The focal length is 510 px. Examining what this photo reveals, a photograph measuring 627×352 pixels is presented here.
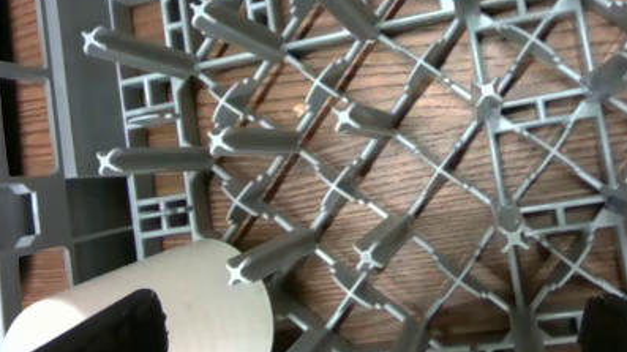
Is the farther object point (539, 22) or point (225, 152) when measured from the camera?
point (539, 22)

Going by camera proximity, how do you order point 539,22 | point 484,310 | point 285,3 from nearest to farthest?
1. point 539,22
2. point 484,310
3. point 285,3

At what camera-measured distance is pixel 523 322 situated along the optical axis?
23.2 cm

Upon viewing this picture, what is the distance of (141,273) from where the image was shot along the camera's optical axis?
0.226m

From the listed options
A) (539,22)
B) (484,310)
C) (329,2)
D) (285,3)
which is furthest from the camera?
(285,3)

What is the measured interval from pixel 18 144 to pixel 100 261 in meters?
0.124

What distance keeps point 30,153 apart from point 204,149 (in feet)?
0.457

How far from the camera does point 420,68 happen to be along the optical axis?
0.246 metres

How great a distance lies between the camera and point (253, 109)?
0.304 meters

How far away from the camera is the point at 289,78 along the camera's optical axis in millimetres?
296

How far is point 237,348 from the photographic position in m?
0.229

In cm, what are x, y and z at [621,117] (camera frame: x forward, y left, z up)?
(23.6, -15.2, 2.8)

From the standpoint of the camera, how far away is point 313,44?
0.275 m

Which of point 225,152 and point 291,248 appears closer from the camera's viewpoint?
point 225,152

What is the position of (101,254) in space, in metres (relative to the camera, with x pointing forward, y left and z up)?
(0.295, 0.113, -0.042)

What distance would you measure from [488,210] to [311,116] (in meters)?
0.106

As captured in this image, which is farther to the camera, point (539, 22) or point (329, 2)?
point (539, 22)

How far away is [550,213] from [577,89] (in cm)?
6.3

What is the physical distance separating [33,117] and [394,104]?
0.240 m

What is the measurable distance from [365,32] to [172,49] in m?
0.102

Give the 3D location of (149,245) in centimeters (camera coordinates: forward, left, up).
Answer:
(31.4, 9.4, -3.9)

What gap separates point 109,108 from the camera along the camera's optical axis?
0.304 m

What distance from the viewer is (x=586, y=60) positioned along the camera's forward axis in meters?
0.234
